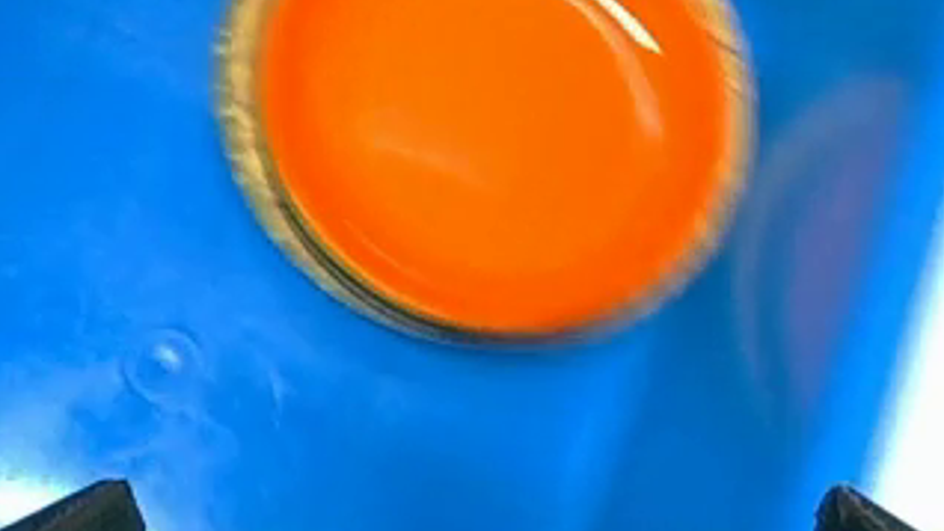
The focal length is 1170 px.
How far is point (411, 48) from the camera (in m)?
0.391
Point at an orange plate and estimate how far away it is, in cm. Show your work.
Position in the image: (488, 93)
Endpoints: (222, 67), (746, 111)
Size in the image = √((746 − 222)² + (111 − 67)²) = 526 px
Physical size ≈ 17.8 cm
Distance from the camera = focal length × physical size / size in the image = 1170 × 17.8 / 526 = 39.6 cm
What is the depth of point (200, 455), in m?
0.388
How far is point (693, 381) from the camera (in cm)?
38.1
